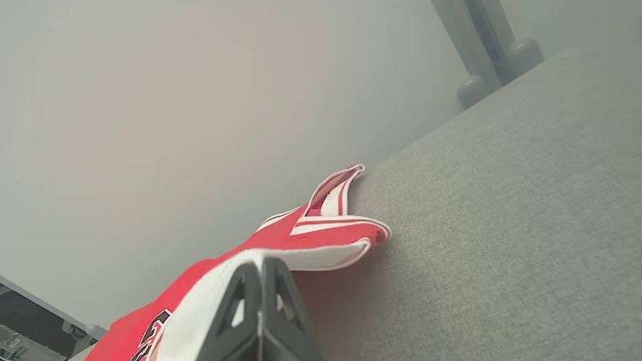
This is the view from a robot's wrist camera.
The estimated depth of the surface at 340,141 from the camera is 24.3 inches.
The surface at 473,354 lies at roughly 8.1 inches from the camera.
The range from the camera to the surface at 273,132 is 23.5 inches.
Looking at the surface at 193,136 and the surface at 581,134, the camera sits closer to the surface at 581,134.
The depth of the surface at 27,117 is 20.7 inches.
